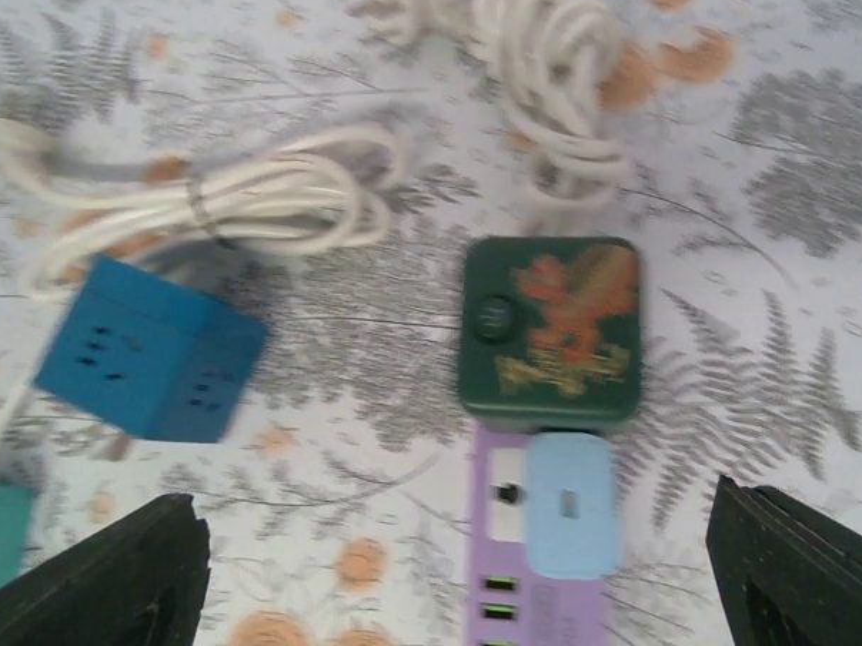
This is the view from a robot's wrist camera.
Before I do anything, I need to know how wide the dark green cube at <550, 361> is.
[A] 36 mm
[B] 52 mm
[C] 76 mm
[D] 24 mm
B
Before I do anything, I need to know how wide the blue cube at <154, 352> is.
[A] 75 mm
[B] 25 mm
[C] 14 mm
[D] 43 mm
A
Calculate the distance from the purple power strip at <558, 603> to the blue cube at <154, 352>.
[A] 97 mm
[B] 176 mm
B
